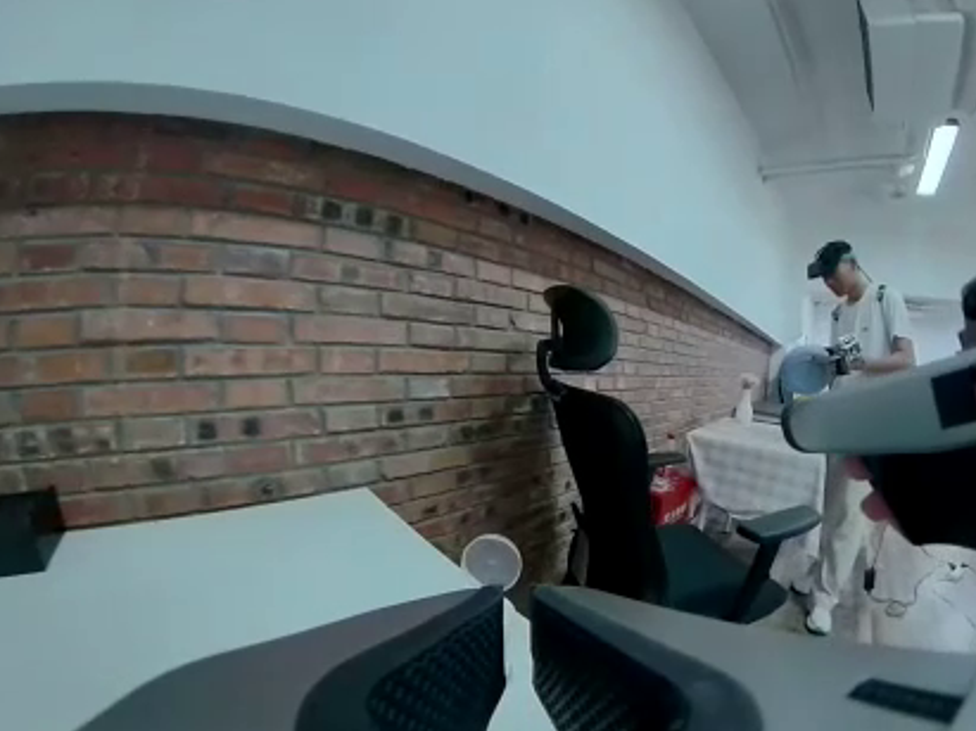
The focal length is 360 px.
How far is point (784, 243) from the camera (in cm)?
328.4
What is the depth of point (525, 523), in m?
1.099
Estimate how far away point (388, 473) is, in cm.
75.6
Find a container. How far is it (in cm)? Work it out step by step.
Location: (492, 563)
Opposite edges: (468, 543), (519, 577)
Size in the image = sqrt((519 - 468)**2 + (577 - 543)**2) = 61 px
Physical size ~ 6.0 cm
Depth = focal length * physical size / size in the image = 360 * 6.0 / 61 = 35.4 cm
